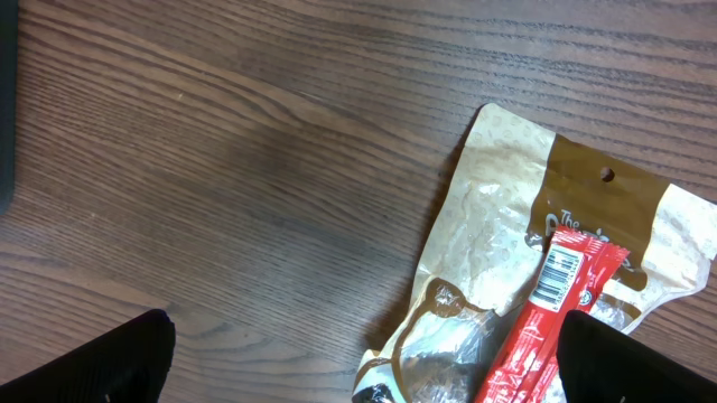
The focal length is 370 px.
1. Pixel (x=551, y=259) is how far from the camera? Measure in centimetres. Digits only.
18.0
2. What's the depth of pixel (x=448, y=282) in this frame? Measure in centimetres. Digits only.
20.6
3. At what distance from the camera does pixel (x=653, y=235) appear? Measure in centimetres. Digits only.
19.6
